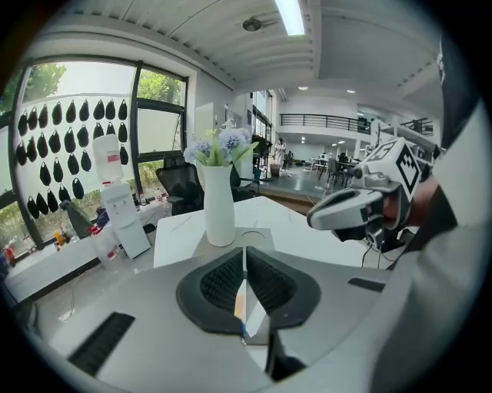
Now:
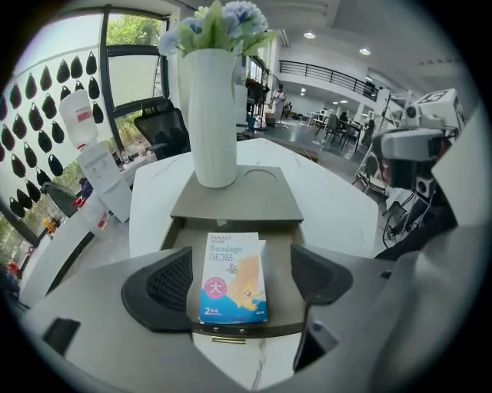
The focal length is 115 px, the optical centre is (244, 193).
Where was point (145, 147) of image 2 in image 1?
[162, 193]
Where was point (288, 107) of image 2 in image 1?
[290, 155]
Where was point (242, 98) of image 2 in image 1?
[248, 154]
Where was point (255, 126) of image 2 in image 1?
[261, 177]
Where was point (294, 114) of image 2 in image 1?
[298, 161]
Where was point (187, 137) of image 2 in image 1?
[200, 191]
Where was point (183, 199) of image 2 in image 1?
[197, 253]
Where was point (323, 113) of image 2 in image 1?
[323, 157]
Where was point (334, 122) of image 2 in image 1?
[334, 165]
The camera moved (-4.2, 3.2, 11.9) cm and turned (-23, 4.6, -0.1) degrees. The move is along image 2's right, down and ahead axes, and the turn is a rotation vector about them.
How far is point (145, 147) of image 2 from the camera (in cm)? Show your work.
Match in image 1: (162, 193)
Lens distortion: too large to triangulate
Depth by eye ≈ 125.7 cm
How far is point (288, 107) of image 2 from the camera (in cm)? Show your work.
Match in image 1: (290, 155)
Lens distortion: too large to triangulate
Depth by eye ≈ 478.3 cm
